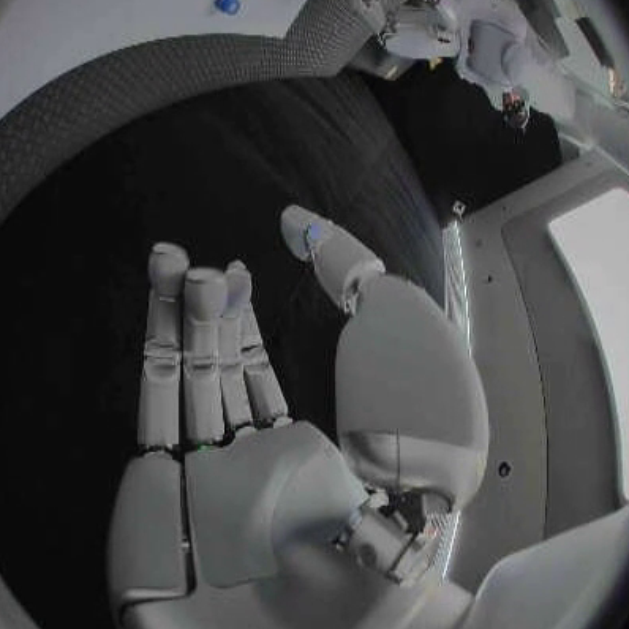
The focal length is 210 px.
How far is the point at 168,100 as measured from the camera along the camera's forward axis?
17.5cm

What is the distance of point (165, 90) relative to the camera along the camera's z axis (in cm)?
15.8

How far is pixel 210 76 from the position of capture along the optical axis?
203 millimetres

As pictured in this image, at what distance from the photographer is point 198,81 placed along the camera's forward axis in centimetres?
19.1

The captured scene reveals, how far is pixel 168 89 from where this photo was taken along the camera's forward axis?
0.161 meters
